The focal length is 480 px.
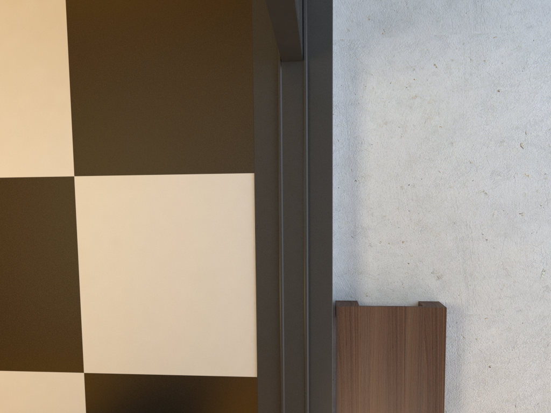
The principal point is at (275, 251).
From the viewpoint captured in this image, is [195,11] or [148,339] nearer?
[195,11]

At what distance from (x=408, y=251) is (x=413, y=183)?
231 millimetres

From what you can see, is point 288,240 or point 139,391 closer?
point 288,240

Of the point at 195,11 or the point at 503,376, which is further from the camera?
the point at 503,376

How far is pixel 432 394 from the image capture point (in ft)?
5.06

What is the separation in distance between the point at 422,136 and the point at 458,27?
36cm

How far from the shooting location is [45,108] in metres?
1.54

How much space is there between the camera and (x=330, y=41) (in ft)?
4.70

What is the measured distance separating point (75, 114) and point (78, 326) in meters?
0.70

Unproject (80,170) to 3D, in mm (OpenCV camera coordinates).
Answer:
(-635, -265, 1550)

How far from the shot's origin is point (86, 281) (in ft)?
5.20

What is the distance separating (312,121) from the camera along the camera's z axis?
1.46 m

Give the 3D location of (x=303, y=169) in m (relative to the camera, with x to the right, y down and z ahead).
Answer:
(0.09, -0.25, 1.47)

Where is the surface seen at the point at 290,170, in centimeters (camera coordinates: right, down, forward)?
(5, -25, 147)

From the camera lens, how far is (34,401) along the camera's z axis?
5.39ft

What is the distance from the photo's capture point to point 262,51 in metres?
1.45

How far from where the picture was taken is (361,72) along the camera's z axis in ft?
5.14

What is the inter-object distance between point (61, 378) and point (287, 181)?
102 centimetres

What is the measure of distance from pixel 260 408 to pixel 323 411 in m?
0.21

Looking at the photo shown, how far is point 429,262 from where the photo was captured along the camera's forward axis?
160 centimetres

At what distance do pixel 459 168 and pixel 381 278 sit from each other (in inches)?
17.5
